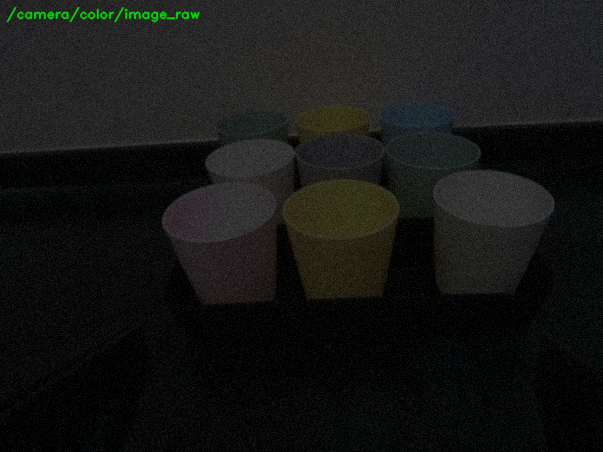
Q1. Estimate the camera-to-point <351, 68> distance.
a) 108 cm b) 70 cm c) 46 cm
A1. c

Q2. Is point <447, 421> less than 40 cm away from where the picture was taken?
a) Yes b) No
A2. a

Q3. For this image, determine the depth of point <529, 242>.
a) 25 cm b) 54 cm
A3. a

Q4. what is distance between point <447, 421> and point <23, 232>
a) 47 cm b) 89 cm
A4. a

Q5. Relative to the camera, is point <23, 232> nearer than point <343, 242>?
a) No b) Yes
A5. a

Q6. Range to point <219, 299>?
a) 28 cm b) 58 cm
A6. a

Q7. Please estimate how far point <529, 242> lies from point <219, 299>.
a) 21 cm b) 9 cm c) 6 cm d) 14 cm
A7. a

